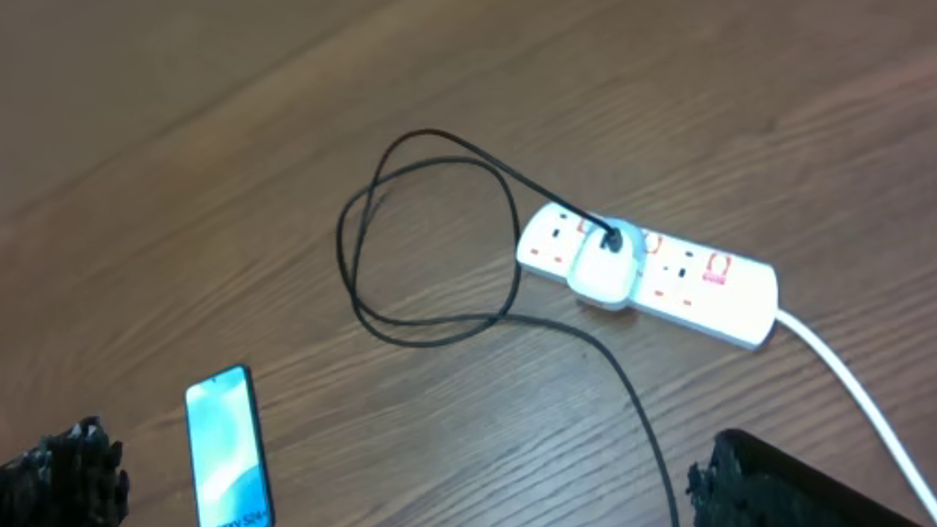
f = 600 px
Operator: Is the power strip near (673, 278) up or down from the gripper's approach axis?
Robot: Shift down.
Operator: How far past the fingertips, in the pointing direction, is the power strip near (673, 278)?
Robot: The power strip near (673, 278) is 352 millimetres ahead.
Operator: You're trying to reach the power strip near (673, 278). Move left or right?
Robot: Easy: right.
